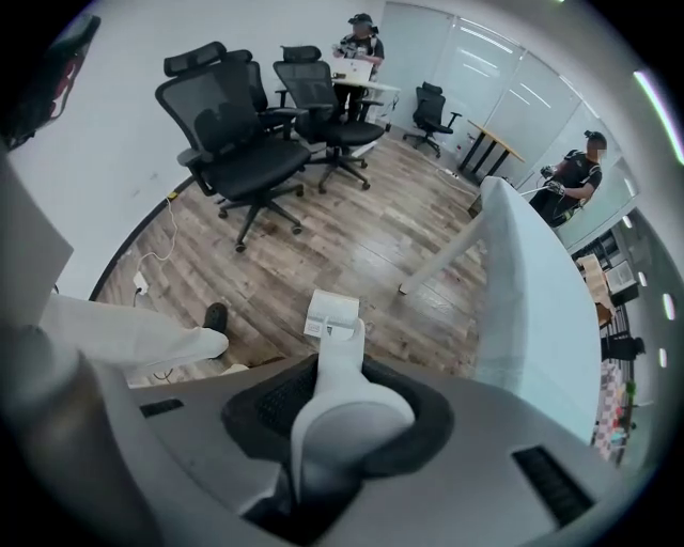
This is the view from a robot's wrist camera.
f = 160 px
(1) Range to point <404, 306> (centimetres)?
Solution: 91 cm.
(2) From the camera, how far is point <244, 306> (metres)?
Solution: 0.81 m.
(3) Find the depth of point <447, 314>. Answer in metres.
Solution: 0.92 m.
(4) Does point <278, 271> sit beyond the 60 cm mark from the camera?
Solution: Yep.
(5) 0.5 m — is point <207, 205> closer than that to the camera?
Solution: Nope.
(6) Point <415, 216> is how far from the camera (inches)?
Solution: 48 in.
